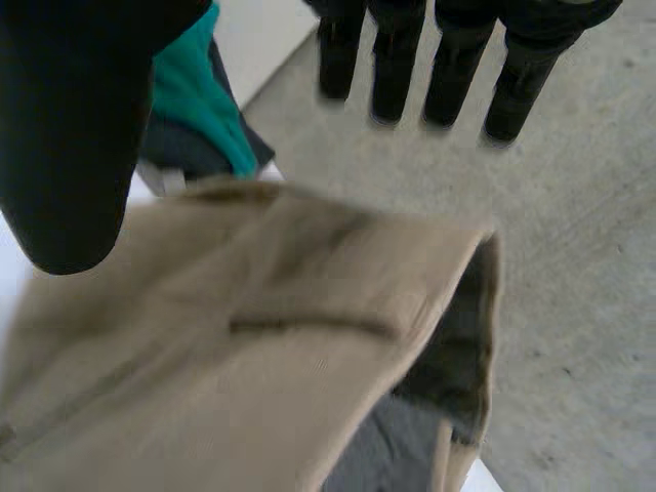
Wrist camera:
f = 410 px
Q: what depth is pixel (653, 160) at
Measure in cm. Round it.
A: 51 cm
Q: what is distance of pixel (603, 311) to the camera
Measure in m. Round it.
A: 0.52 m
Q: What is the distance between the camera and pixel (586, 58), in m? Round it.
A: 0.56 m
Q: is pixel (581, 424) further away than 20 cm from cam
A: yes
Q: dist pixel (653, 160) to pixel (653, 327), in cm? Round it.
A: 21 cm
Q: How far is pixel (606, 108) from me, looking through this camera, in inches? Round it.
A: 21 in
